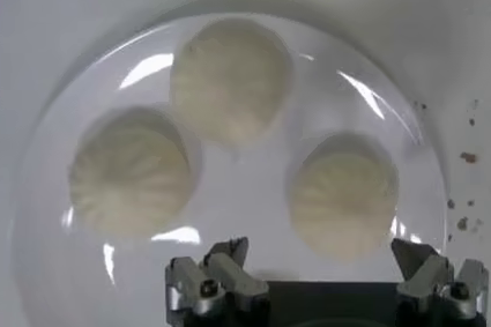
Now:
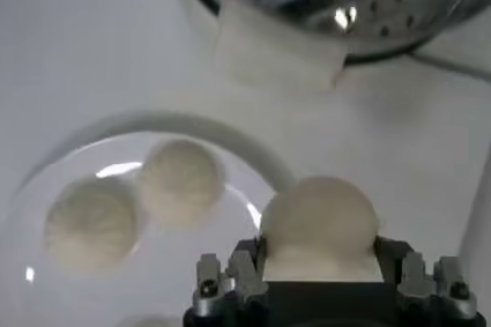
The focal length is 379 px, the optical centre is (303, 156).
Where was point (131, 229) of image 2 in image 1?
[184, 166]
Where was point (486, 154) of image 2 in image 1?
out of view
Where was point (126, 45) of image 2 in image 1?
out of view
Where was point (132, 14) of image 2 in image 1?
out of view
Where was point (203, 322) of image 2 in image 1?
on the gripper
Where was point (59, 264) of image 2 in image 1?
[108, 236]
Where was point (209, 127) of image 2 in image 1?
out of view
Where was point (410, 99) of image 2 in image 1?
out of view
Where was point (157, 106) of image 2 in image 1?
out of view
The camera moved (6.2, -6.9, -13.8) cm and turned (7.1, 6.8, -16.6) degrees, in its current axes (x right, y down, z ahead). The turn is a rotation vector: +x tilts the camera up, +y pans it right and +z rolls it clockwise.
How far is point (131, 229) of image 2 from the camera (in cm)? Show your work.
In image 1: (184, 166)
Lens distortion: small
Corrected for the turn = (184, 166) rotated by (-7.1, -6.8, 16.6) degrees = (127, 171)
Parallax in y = 171 - 229 = -58 px
Pixels from centre = 171 - 156 = 15 px
Depth = (focal length * move down - pixels from centre * move ahead) / parallax = (379 * (-6.9) - 15 * (-13.8)) / (-58) = (-2615.1 - (-207)) / (-58) = -2408.1 / (-58) = 41.5 cm
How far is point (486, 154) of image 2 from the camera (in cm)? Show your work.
In image 1: out of view, so can't triangulate
Estimated depth ~ 51.7 cm
